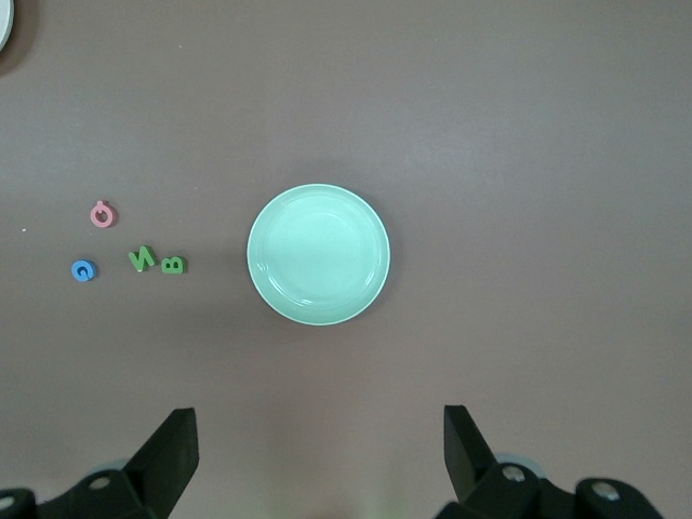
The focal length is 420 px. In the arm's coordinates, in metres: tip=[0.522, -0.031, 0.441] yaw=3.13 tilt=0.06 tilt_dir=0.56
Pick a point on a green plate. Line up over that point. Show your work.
Green plate: at (318, 255)
Where the gripper would land: (353, 257)
Gap right in the image: about -0.051 m
Gap up in the image: about 0.003 m
Image right, in the arm's axes = (cos(yaw), sin(yaw)) = (cos(3.13), sin(3.13)) = (-1.000, 0.012)
Image up, in the arm's axes = (-sin(yaw), cos(yaw)) = (-0.012, -1.000)
Move = gap right * image right + gap up * image up = -0.051 * (-1.000, 0.012) + 0.003 * (-0.012, -1.000) = (0.051, -0.004) m
Goal = tip + move = (0.522, -0.031) + (0.051, -0.004) = (0.573, -0.035) m
Distance to move = sqrt(0.051^2 + (-0.004)^2) = 0.051 m
Already lined up (within 0.02 m)? 0.051 >= 0.02, so no
